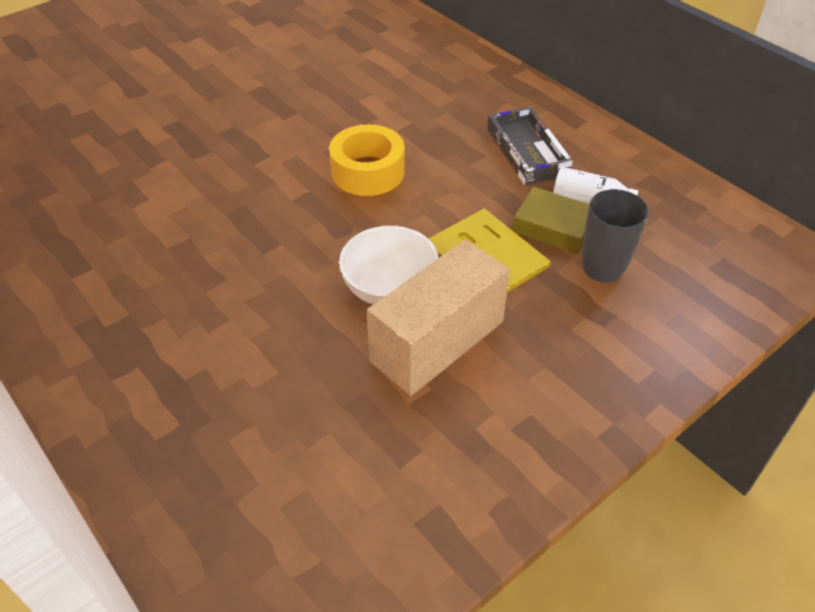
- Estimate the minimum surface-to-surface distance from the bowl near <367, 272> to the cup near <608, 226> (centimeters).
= 20
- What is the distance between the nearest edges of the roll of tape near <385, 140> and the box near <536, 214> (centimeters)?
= 20
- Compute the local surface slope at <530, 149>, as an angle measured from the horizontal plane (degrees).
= 0
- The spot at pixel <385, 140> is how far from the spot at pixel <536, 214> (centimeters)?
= 27
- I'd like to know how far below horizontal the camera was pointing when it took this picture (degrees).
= 48
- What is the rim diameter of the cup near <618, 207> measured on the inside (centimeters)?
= 7
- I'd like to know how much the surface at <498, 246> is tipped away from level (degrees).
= 0
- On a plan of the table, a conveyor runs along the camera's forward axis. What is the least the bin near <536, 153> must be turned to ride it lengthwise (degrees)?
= 18
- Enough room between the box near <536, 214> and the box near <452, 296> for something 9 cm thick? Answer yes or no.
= Yes.
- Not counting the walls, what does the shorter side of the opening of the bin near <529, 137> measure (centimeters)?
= 6
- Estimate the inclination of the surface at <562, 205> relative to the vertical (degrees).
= 90
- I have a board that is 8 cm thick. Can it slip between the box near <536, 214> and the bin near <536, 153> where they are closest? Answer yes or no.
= No.
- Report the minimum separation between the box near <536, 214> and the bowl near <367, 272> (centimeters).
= 14
